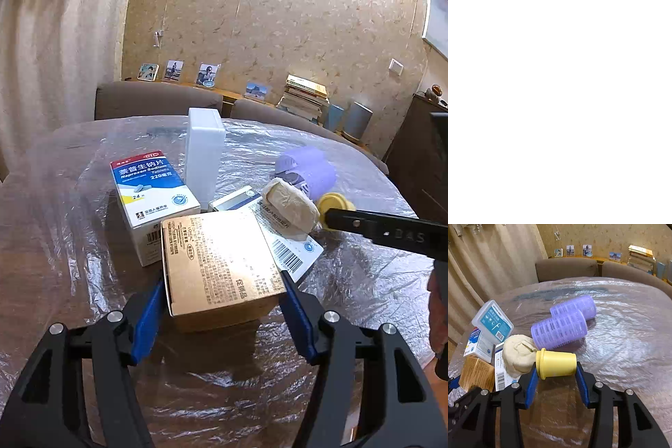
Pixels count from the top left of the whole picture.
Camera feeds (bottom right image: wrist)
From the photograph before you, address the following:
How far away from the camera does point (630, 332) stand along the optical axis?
0.142 metres

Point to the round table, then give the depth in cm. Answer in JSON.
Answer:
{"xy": [640, 353], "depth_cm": 11.8}

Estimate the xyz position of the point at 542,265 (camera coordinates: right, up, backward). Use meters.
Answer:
(-0.239, 0.970, -1.205)

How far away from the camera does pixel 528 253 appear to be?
1.062m

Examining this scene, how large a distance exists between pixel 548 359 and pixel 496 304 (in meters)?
0.141

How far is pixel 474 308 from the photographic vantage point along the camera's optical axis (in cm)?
91.0

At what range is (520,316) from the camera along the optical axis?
0.755 feet

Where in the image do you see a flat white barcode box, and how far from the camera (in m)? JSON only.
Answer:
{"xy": [500, 372], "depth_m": 0.136}

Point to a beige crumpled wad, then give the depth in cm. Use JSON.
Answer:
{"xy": [518, 354], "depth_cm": 12.4}

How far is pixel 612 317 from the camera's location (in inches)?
6.60

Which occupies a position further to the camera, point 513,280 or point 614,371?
point 513,280

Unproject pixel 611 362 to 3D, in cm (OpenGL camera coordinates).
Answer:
(6.7, -3.4, -12.5)

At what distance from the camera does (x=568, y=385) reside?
12.2 centimetres

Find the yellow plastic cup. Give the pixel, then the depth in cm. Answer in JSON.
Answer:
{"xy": [556, 363], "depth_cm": 10.5}

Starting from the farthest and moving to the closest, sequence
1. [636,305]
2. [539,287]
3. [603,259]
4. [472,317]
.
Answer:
[472,317]
[603,259]
[539,287]
[636,305]

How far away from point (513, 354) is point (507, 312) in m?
0.180

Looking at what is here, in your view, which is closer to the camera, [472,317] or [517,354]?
[517,354]

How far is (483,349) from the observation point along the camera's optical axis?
16.1 cm

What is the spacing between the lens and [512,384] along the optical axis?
0.072 m

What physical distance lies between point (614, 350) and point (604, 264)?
92.1cm

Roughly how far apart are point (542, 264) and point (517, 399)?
1528mm
